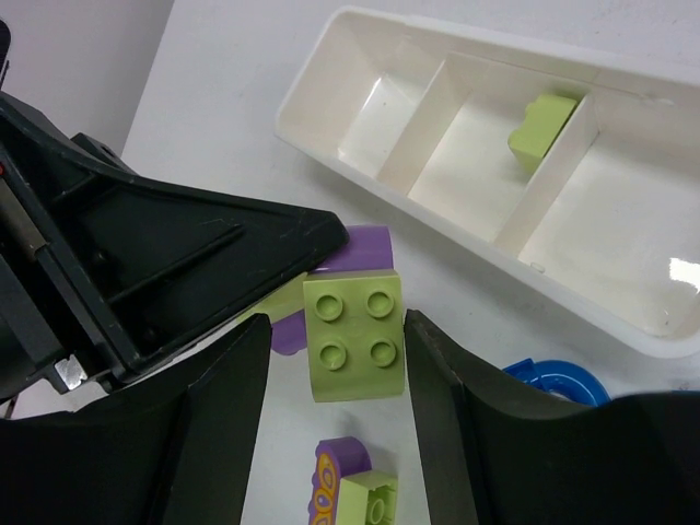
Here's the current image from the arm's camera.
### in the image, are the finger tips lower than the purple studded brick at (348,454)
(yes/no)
No

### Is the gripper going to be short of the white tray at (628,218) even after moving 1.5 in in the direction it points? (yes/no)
Yes

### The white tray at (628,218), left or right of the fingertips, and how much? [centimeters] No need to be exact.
Right by 14 cm

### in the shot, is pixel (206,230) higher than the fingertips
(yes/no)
Yes

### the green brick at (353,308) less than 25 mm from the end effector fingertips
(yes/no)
Yes

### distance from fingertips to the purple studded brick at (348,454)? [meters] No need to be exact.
0.14 m

